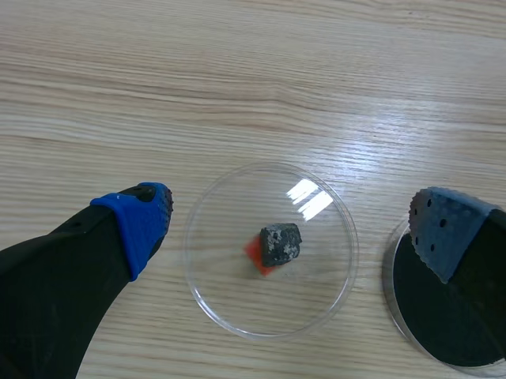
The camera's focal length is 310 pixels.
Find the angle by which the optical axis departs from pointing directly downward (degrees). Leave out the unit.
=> 14
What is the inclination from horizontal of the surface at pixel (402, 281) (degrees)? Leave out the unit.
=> 4
